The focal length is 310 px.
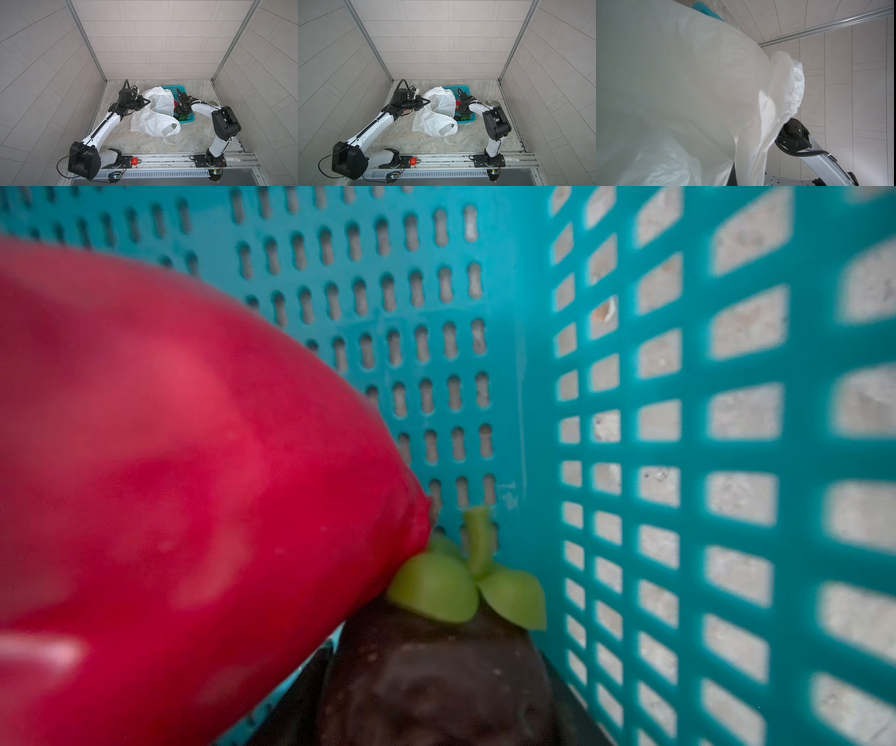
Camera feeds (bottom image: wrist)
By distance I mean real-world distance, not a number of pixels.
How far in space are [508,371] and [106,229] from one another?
153 millimetres

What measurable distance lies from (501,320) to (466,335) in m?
0.012

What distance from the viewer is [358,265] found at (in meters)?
0.109

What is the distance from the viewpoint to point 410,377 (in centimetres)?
11.3

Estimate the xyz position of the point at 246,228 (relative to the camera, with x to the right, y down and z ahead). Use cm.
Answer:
(-6.6, -8.4, 11.0)

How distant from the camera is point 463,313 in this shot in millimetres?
107

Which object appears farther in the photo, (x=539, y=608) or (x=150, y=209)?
(x=150, y=209)

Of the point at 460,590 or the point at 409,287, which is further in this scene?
the point at 409,287

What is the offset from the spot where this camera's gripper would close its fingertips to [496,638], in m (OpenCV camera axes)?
(0.015, -0.017, -0.023)

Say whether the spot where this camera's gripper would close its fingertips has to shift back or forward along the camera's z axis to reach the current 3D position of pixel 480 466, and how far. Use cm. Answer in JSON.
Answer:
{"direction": "forward", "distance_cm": 2.3}

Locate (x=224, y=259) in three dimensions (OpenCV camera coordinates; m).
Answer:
(-0.074, -0.075, 0.112)

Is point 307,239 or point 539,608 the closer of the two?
point 539,608

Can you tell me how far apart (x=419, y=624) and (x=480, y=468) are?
0.061m

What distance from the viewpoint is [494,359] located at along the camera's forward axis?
0.357ft

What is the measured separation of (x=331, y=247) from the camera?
10.9 cm

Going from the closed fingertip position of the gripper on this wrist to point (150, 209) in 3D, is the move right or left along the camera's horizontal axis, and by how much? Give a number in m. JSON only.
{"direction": "left", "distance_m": 0.100}

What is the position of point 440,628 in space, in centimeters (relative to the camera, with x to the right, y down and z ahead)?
(0.1, 3.1, 7.1)

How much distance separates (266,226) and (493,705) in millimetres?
151

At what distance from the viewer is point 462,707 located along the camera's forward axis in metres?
0.061

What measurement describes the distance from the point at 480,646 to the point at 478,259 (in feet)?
0.357

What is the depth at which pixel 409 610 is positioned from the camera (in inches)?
2.92

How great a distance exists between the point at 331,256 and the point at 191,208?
5.1cm

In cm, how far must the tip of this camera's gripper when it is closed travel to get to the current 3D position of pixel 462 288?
11.3

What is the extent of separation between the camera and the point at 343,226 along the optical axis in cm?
10.7

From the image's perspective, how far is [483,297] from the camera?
10.6 centimetres
